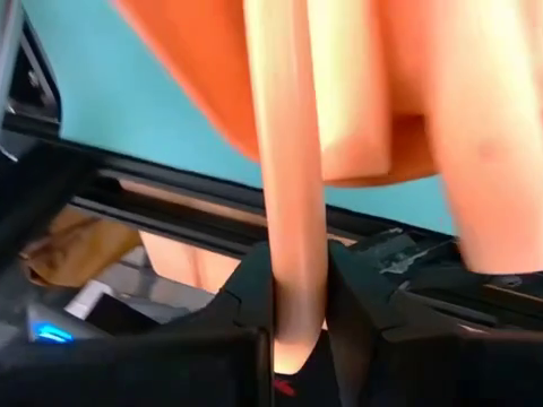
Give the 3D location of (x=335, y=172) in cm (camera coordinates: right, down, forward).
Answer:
(1.6, -0.8, 9.2)

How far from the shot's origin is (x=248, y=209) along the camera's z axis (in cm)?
21.8

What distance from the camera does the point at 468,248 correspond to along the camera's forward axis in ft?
0.264

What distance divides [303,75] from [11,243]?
0.660 feet

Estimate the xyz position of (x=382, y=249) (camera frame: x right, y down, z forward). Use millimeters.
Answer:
(54, 22, 179)

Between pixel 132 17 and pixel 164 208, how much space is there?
0.634 feet

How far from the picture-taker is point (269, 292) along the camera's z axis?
0.075 metres

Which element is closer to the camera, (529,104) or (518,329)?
(529,104)

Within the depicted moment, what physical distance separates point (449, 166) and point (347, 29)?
3.6 cm

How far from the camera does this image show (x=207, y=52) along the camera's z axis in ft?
0.312

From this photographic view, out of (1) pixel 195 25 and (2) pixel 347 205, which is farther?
(2) pixel 347 205

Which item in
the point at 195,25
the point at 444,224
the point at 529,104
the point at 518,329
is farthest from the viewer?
the point at 518,329

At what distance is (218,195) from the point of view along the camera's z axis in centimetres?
22.1

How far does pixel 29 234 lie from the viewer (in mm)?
205

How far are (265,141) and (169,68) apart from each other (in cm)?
3.5

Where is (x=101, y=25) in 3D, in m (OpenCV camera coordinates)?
(-0.084, -0.088, 0.177)

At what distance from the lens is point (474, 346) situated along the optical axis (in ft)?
0.131

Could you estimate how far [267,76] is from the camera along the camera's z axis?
70mm

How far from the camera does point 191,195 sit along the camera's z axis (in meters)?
0.228

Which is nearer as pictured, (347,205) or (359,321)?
(359,321)

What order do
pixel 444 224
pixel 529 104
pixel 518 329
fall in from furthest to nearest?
pixel 518 329
pixel 444 224
pixel 529 104

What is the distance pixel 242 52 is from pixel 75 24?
0.131m

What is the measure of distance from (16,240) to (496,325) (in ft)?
0.881
